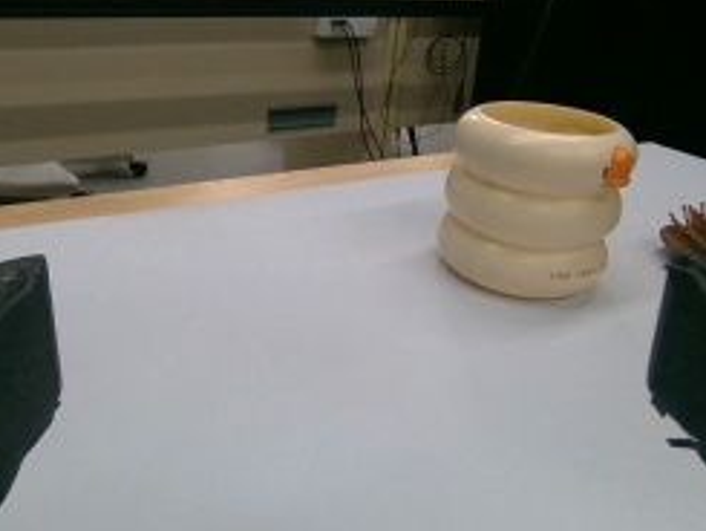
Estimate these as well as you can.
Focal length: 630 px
1. Depth estimate for the surface at [413, 10], please.
about 1.35 m
2. Tell me how far it is between the surface at [87, 243] and the surface at [413, 10].
about 1.14 m
3. How much farther than the surface at [122, 298] is the surface at [87, 243] from the camera?
about 0.06 m
4. From the viewpoint of this shot, is the surface at [312, 307] under 0.8 m away? Return a boolean.
true
